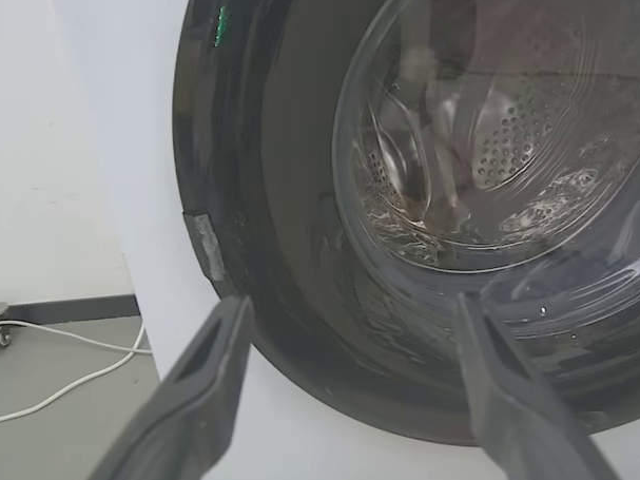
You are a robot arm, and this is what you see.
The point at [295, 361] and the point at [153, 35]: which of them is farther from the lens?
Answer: point at [295, 361]
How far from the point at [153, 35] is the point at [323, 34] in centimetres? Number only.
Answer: 10.0
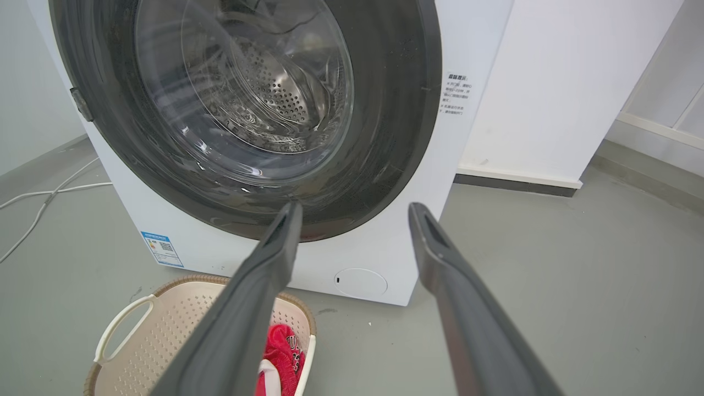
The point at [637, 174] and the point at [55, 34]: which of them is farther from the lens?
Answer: point at [637, 174]
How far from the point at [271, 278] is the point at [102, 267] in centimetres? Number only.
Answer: 89.9
